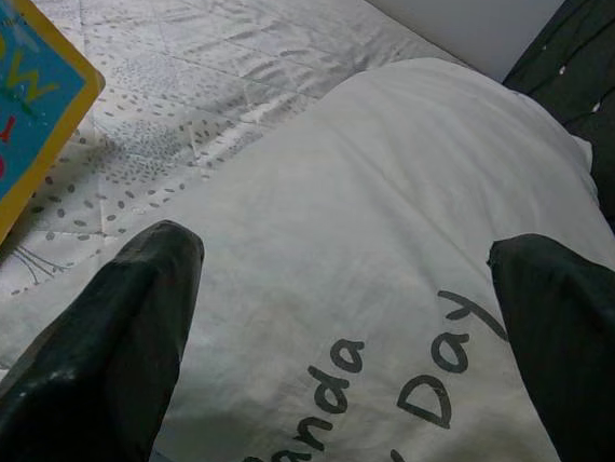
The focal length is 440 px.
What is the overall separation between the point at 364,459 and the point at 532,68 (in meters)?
1.080

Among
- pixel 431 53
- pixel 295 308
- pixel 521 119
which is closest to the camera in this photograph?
pixel 295 308

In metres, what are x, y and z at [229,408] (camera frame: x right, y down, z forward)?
(-0.034, 0.078, 0.196)

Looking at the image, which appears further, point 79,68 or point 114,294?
point 79,68

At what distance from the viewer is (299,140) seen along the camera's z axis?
0.984 ft

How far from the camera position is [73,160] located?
369 millimetres

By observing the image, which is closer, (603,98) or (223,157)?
(223,157)

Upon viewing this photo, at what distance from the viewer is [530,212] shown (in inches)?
10.76

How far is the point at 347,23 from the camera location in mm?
1040

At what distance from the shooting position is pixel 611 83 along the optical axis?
61.0 cm

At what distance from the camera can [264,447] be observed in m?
0.197

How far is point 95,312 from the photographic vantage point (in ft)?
0.209

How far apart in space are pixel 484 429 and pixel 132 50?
537 millimetres

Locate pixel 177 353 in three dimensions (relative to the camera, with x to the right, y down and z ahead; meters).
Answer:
(-0.025, 0.023, 0.085)

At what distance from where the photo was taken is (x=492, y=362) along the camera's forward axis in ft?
0.611

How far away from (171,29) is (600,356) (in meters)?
0.664

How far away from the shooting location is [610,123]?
0.550m

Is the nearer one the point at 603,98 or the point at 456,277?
the point at 456,277

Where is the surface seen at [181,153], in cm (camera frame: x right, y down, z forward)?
(-12.5, -7.6, 44.1)

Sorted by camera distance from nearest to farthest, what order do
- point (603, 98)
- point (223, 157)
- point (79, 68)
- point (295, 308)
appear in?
point (295, 308) → point (79, 68) → point (223, 157) → point (603, 98)

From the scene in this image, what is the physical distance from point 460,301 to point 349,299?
0.050m

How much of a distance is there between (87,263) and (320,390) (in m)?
0.142

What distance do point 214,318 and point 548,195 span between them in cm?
23.8
